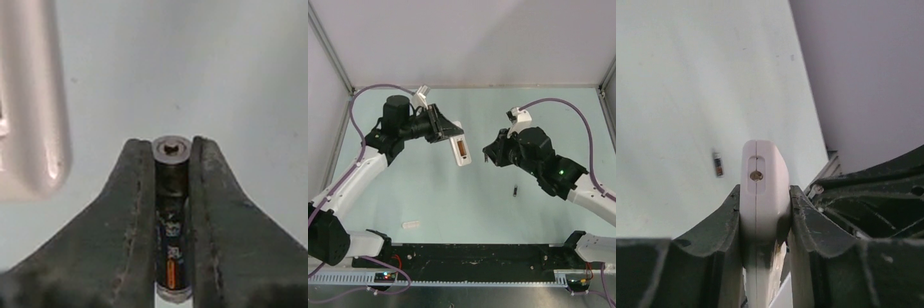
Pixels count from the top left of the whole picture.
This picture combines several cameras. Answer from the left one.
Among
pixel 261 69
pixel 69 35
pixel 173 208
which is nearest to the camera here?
pixel 173 208

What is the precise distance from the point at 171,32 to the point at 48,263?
0.37 meters

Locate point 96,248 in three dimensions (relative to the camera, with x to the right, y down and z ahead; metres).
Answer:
(-0.007, 0.012, 0.090)

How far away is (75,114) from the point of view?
0.46 metres

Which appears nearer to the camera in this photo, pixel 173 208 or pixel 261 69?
pixel 173 208

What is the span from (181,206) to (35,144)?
0.259 ft

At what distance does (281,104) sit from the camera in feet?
1.30

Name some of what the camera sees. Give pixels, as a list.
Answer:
- tiny dark cylindrical battery (173, 225)

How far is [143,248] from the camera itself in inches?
3.61

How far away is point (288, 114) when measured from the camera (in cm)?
39.5

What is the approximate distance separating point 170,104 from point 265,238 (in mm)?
341

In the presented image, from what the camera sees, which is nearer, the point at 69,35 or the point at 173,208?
the point at 173,208

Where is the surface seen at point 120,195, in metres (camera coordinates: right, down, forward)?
(-0.005, 0.006, 0.110)

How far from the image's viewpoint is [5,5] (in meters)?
0.17

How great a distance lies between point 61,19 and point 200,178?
0.39m

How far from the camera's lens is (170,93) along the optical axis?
433mm

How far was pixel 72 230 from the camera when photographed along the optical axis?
0.320 ft

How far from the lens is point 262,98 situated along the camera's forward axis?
404 millimetres
